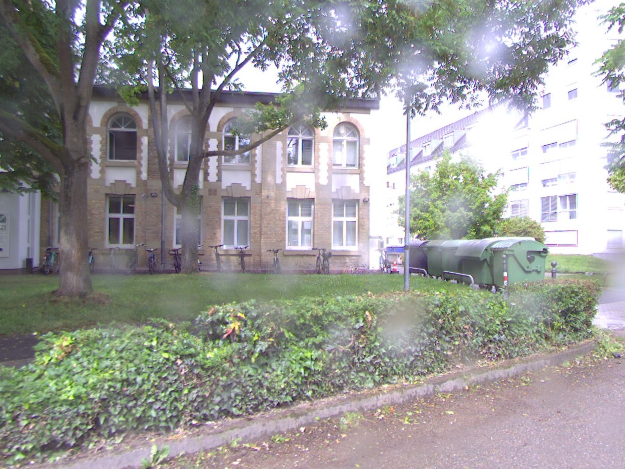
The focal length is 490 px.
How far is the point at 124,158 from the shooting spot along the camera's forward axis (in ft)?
68.4

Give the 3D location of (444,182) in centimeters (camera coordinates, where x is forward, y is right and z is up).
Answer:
(3966, 1065, 403)

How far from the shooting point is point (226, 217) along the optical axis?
22.2 meters

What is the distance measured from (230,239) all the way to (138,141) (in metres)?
5.74

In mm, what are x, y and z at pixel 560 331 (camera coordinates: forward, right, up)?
(6389, 3192, -1210)

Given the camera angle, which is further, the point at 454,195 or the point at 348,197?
the point at 454,195

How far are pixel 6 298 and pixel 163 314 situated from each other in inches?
112

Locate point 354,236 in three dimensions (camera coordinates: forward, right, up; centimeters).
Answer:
(2283, 198, -9)

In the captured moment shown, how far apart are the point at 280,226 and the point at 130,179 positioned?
6857 mm

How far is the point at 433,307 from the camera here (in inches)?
188

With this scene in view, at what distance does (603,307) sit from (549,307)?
5559mm

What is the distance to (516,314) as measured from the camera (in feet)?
18.7

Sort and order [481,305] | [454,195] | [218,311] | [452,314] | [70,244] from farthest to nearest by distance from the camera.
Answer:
[454,195] → [70,244] → [218,311] → [481,305] → [452,314]

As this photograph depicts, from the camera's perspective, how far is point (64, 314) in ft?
22.7

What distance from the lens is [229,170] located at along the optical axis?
2167cm

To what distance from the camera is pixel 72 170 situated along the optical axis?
27.8ft

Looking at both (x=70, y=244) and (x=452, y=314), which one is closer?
(x=452, y=314)

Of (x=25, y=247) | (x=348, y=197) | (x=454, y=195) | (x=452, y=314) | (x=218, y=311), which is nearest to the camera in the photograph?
(x=452, y=314)

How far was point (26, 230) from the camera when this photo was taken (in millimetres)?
19590

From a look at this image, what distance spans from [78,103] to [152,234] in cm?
1308

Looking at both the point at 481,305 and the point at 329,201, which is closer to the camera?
the point at 481,305

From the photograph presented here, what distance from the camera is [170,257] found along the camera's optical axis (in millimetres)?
21179

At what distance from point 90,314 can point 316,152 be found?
640 inches
